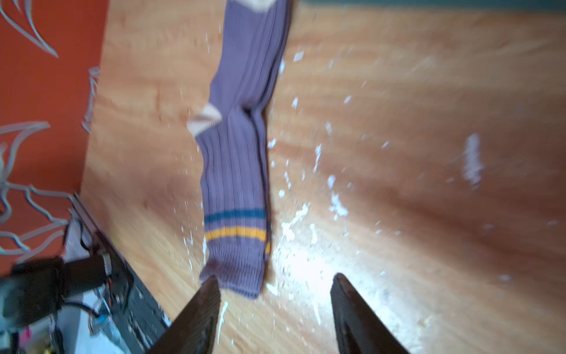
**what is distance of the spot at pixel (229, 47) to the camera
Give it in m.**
0.235

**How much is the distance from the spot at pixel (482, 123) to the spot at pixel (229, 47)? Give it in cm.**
24.2

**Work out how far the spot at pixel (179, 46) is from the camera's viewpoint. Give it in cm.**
31.3

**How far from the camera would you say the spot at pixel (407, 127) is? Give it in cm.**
14.4

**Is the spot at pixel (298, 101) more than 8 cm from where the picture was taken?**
yes

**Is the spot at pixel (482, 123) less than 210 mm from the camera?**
yes

